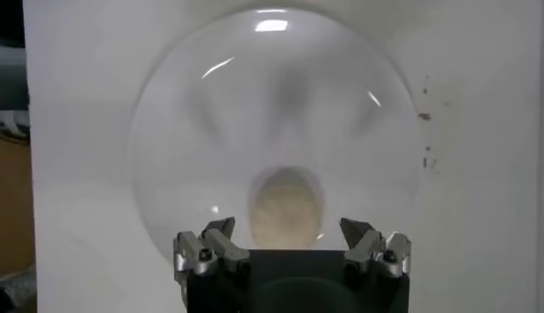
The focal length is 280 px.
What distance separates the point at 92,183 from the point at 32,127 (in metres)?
0.087

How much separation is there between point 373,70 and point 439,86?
0.304ft

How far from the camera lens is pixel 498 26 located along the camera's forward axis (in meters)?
0.344

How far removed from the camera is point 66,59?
304 millimetres

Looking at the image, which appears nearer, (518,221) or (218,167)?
(218,167)

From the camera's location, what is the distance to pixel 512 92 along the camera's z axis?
13.76 inches

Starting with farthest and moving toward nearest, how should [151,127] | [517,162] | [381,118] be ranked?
[517,162] → [381,118] → [151,127]

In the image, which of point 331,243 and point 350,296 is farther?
point 331,243

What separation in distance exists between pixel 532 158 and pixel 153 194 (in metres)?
0.462

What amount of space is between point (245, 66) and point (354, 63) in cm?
12.0

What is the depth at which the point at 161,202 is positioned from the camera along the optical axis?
0.300m

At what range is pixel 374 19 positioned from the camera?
32.8 cm

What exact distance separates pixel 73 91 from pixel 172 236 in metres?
0.192

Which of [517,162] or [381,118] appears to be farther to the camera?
[517,162]

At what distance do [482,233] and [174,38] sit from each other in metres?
0.438

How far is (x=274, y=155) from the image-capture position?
1.041ft

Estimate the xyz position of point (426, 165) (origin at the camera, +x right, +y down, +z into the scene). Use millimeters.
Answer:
(182, 7, 338)

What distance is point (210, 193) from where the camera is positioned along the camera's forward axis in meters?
0.313

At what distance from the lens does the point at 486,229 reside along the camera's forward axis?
0.353 meters

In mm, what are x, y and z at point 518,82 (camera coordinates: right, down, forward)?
(304, -96, 350)

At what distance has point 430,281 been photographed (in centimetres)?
34.8

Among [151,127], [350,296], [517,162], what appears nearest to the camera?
[350,296]

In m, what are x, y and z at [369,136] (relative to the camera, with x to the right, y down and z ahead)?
(0.108, -0.027, 0.322)
